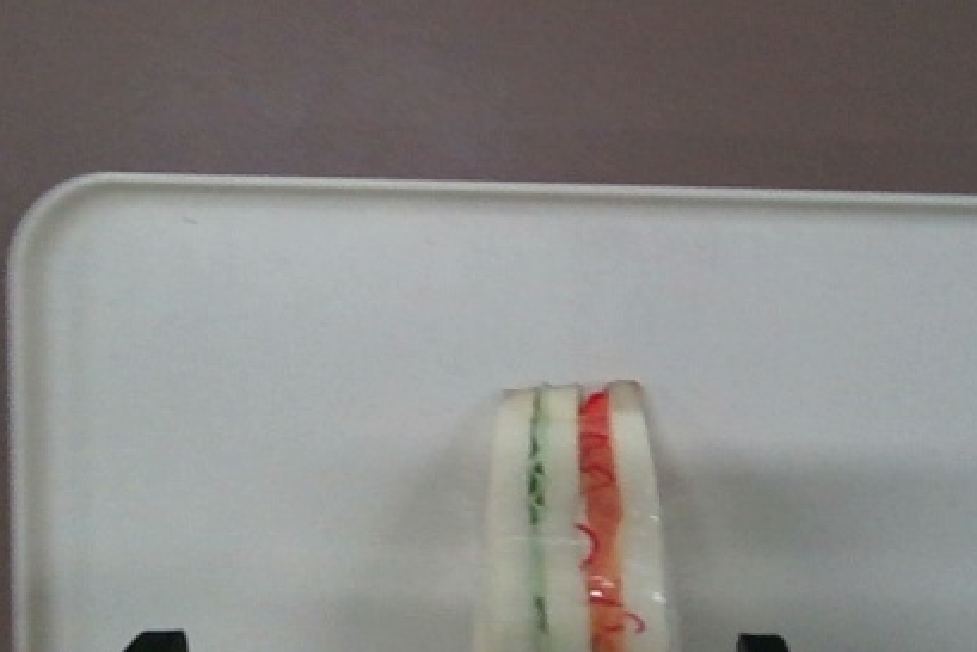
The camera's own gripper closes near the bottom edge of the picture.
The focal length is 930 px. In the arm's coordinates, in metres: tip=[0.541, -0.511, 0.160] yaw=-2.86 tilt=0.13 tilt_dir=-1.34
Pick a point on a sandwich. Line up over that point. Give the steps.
Sandwich: pixel (576, 641)
Where the gripper would land: (495, 507)
Offset right in the image ≈ 0.023 m
Offset up in the image ≈ -0.029 m
Image right, in the arm's axes = (cos(yaw), sin(yaw)) = (cos(-2.86), sin(-2.86)) = (-0.961, -0.278)
Image up, in the arm's axes = (-sin(yaw), cos(yaw)) = (0.278, -0.961)
Move = offset right × image right + offset up × image up = 0.023 × (-0.961, -0.278) + (-0.029) × (0.278, -0.961) = (-0.030, 0.021) m
Target = tip + move = (0.541, -0.511) + (-0.030, 0.021) = (0.511, -0.490) m
Distance to move = √((-0.030)² + 0.021²) = 0.037 m
Lined up before moving (within 0.02 m)? 0.037 ≥ 0.02, so no
